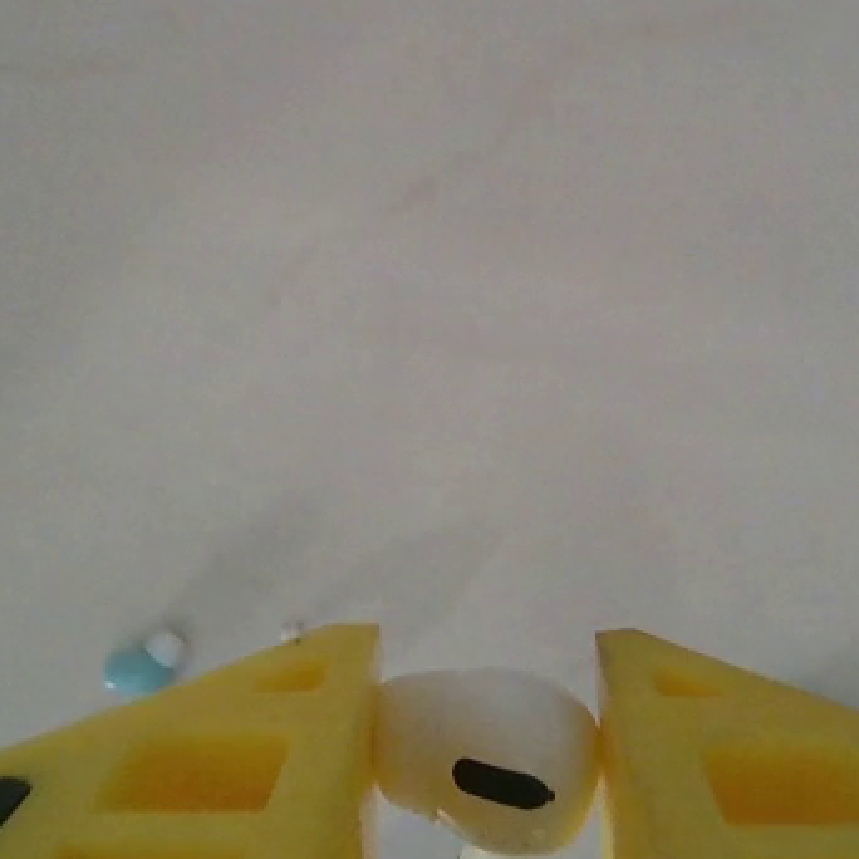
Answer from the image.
Input: The teal earbud at (139,666) stays put while the white earbud at (488,739) is moved to it. Is that move closer to the camera or farther from the camera?
Output: farther
Input: With the teal earbud at (139,666) as reference, answer right or left: where is the white earbud at (488,739) in the image?
Output: right
